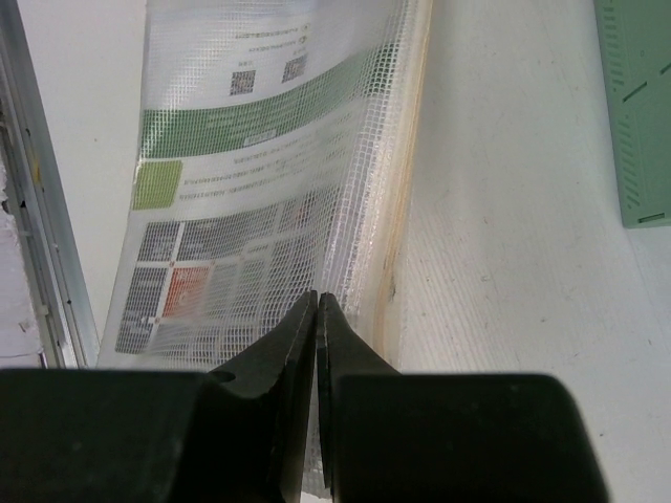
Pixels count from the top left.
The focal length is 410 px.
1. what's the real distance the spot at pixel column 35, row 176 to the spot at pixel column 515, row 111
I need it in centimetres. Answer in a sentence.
In the real scene, the spot at pixel column 35, row 176 and the spot at pixel column 515, row 111 are separated by 37.4 centimetres, point to point.
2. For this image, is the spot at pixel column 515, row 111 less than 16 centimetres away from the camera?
no
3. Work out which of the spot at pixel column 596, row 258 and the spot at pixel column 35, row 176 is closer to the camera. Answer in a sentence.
Of the two, the spot at pixel column 596, row 258 and the spot at pixel column 35, row 176, the one nearest the camera is the spot at pixel column 596, row 258.
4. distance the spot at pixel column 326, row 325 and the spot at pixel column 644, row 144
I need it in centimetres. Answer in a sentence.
Measured in 3D, the distance from the spot at pixel column 326, row 325 to the spot at pixel column 644, row 144 is 24.2 centimetres.
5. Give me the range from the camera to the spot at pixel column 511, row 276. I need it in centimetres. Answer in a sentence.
Relative to the camera, the spot at pixel column 511, row 276 sits at a depth of 27.8 centimetres.
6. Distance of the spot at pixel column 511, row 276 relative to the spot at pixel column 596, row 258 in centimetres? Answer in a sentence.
The real-world distance between the spot at pixel column 596, row 258 and the spot at pixel column 511, row 276 is approximately 5.8 centimetres.
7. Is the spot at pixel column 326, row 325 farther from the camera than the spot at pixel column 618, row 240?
no
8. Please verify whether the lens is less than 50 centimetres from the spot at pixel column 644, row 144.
yes
